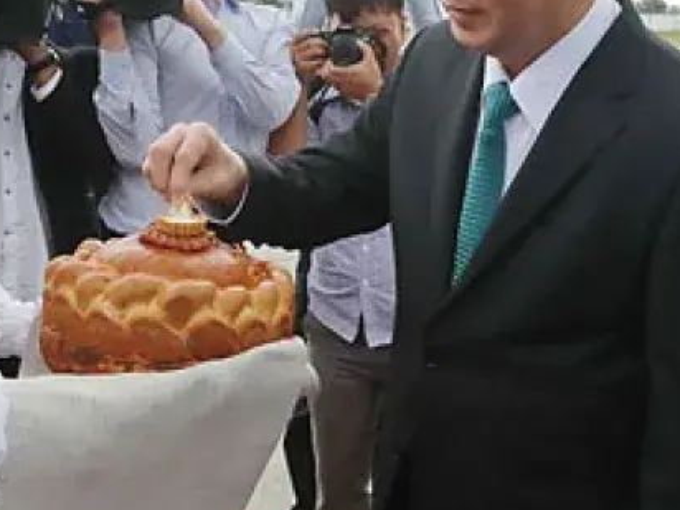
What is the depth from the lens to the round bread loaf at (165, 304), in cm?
139.6
